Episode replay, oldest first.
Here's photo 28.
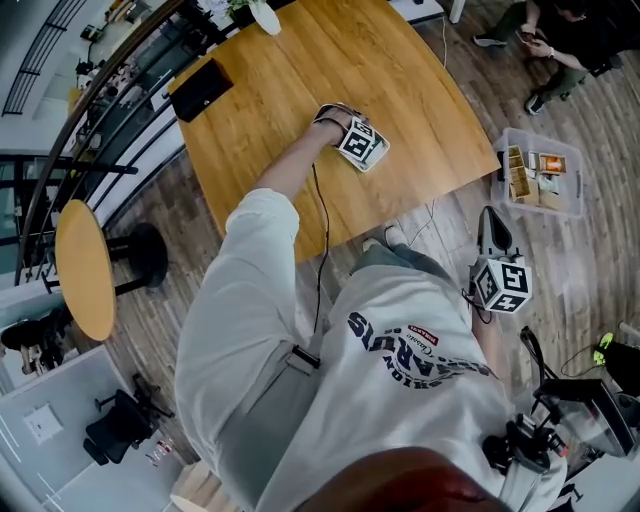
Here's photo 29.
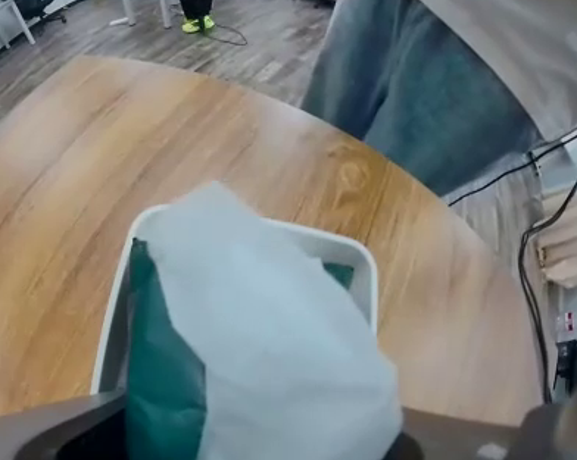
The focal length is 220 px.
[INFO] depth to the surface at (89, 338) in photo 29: 10.7 centimeters
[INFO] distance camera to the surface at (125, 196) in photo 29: 16.4 centimeters
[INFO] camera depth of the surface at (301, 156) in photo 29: 23.9 centimeters
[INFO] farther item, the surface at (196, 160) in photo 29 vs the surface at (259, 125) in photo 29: the surface at (259, 125) in photo 29
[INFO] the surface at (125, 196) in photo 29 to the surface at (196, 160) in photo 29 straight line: 7.3 centimeters
